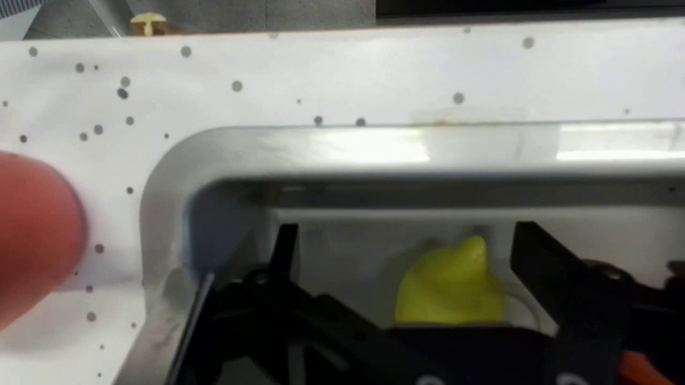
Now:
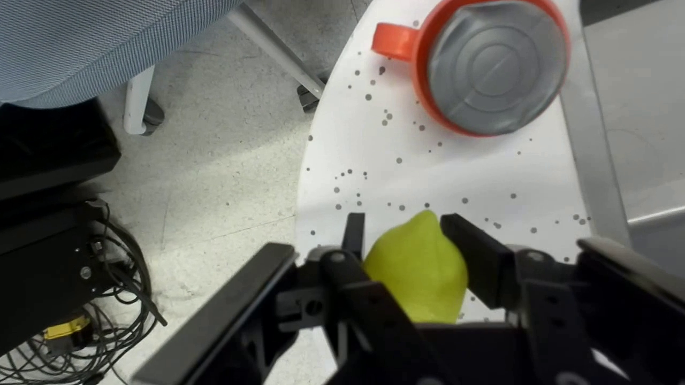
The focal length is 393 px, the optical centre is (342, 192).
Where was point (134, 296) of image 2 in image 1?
out of view
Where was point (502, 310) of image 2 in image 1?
on the gripper
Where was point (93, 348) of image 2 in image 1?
out of view
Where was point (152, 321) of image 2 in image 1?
out of view
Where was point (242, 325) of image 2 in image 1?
on the gripper
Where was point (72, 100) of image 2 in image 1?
out of view
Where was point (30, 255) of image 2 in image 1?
out of view
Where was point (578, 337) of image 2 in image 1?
on the gripper
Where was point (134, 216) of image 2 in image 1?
out of view
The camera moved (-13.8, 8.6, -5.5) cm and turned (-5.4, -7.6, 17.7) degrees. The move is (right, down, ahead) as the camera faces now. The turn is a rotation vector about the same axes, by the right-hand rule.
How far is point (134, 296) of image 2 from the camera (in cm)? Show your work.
Same point in image 1: out of view, so can't triangulate
Estimated depth ≈ 91.5 cm
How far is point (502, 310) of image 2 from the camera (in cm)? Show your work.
Same point in image 1: it moves with the camera, so can't triangulate
Estimated depth ≈ 9.7 cm
